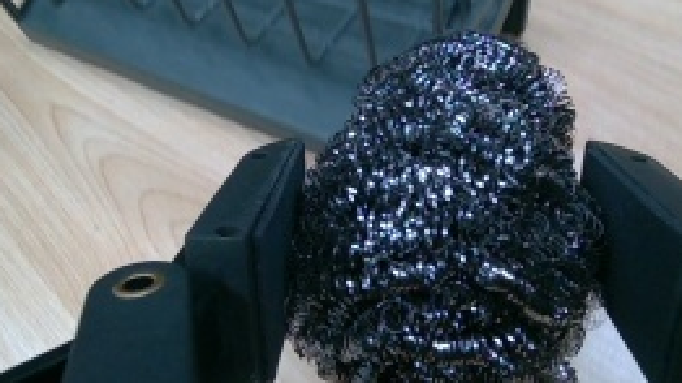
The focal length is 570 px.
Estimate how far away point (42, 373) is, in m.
0.067
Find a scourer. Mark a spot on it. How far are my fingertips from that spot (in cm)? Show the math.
Where the fingertips would meet: pixel (441, 207), depth ~ 11.2 cm
Scourer: pixel (441, 300), depth ~ 8.0 cm
Ahead = object depth - fingertip depth = 8.0 - 11.2 = -3.2 cm
Right of the fingertips ~ -0.3 cm
Down from the fingertips ~ 1.1 cm
Total distance = sqrt(ahead**2 + right**2 + down**2) = sqrt((-3.2)**2 + (-0.3)**2 + 1.1**2) = 3.4 cm
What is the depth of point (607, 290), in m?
0.095
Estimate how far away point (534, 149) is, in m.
0.091
